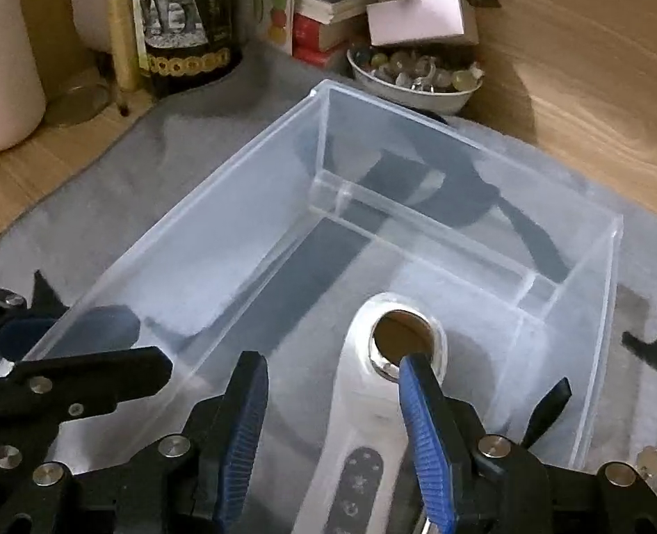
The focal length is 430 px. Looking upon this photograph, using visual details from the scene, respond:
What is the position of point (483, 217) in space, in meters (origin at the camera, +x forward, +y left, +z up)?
(0.208, -0.079, 0.025)

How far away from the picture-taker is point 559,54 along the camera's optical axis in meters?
0.283

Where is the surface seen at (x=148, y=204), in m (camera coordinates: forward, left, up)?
(0.245, 0.110, 0.038)

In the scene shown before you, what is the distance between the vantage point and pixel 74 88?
348 millimetres

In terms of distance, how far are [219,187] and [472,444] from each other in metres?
0.126

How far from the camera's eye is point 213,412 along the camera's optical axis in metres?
0.090

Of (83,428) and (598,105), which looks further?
(598,105)

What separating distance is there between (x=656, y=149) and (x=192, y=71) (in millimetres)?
375

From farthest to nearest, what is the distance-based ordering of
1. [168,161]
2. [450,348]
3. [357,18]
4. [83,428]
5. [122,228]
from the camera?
[357,18] → [168,161] → [122,228] → [450,348] → [83,428]

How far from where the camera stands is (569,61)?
0.281 m

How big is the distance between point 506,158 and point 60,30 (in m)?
0.415

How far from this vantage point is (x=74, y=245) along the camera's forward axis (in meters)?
0.221

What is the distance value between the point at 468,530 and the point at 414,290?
0.537 feet

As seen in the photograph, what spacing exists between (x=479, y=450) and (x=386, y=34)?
293 mm

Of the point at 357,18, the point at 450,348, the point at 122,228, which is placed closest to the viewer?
the point at 450,348

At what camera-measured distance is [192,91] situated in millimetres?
273

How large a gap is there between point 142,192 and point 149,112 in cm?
6.4

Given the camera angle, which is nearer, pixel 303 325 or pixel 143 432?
pixel 143 432

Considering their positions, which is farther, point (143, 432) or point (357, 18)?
point (357, 18)

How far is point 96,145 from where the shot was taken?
29.7 cm

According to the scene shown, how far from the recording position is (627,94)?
0.266 metres

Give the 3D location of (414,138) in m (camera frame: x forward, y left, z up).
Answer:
(0.197, -0.041, 0.062)

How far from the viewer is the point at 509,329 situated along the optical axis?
0.212 meters
